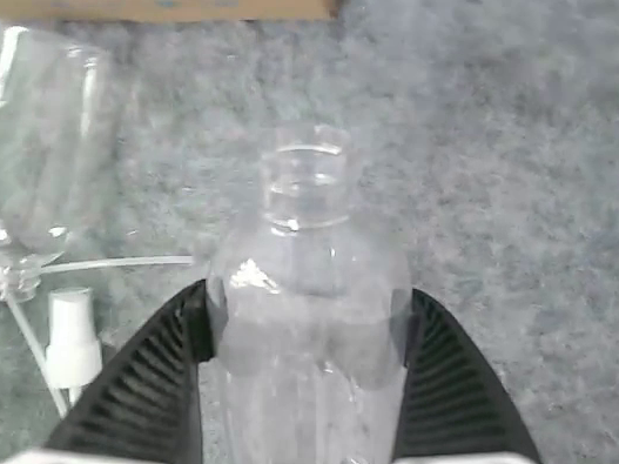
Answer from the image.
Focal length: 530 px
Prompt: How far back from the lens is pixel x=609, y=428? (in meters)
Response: I'd say 0.224 meters.

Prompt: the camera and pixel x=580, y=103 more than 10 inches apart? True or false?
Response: False.

